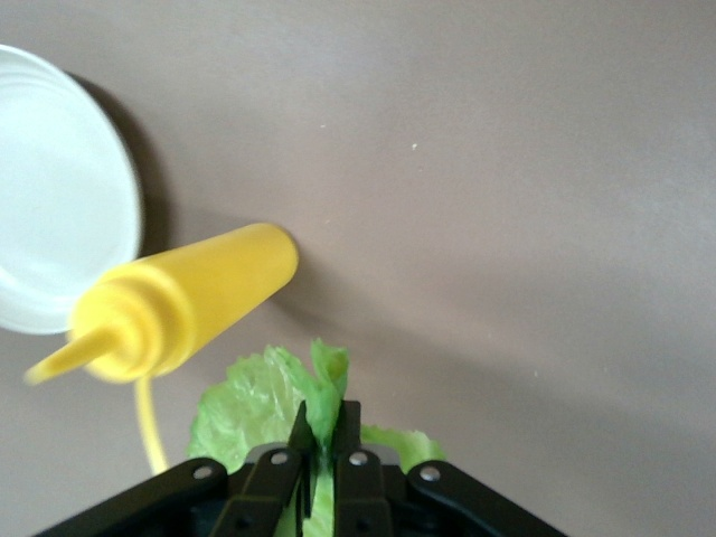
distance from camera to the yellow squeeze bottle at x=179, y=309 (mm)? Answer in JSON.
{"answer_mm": 166}
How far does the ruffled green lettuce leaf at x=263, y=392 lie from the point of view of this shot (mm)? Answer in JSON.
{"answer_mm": 168}
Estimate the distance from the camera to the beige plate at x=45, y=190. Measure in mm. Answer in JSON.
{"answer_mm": 311}
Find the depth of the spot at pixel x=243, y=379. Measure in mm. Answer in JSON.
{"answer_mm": 173}
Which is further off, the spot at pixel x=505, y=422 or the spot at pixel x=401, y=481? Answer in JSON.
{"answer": "spot at pixel x=505, y=422"}
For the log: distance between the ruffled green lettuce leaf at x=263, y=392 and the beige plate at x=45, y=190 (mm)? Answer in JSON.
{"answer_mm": 260}
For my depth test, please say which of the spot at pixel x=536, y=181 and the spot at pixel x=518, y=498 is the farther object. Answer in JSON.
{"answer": "spot at pixel x=518, y=498"}
